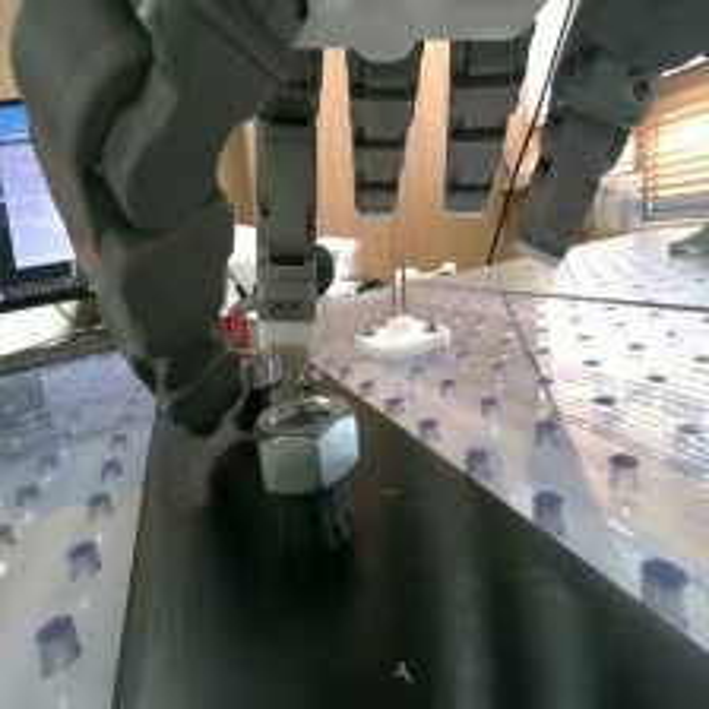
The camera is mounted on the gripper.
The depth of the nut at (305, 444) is 8 cm.
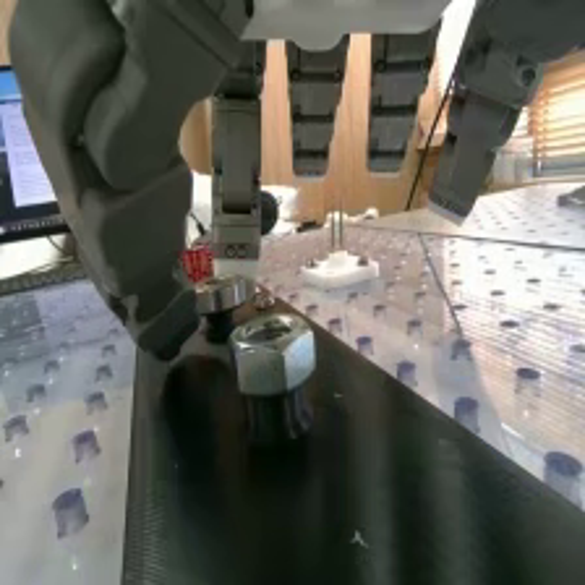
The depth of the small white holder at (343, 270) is 22 cm.
